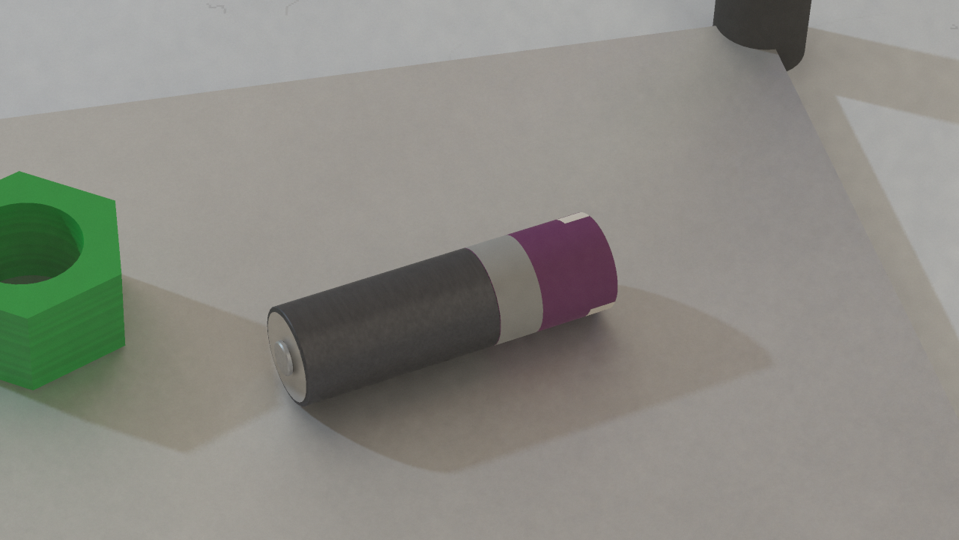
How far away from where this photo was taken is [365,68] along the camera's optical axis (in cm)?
74.9

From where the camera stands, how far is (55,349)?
655 mm

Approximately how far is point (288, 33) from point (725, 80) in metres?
0.10

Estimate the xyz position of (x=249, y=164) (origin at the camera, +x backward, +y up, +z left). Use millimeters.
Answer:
(-712, 23, 50)

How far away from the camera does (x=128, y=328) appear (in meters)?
0.67

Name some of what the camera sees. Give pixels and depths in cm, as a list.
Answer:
- battery (441, 308): 65.4 cm

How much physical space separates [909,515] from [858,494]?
0.01 meters

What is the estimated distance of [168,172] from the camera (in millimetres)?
709

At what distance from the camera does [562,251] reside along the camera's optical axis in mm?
665

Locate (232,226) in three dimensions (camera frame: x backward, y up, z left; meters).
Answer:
(-0.697, 0.009, 0.053)

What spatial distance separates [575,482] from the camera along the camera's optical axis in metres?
0.65

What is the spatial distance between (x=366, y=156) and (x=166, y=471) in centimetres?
10.3

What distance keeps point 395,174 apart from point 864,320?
0.11m

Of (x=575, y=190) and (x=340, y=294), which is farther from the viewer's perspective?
(x=575, y=190)

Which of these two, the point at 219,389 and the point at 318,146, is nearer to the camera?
the point at 219,389

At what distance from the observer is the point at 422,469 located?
0.65 meters

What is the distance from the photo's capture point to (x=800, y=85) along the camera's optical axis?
0.75m

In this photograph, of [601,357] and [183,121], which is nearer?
[601,357]
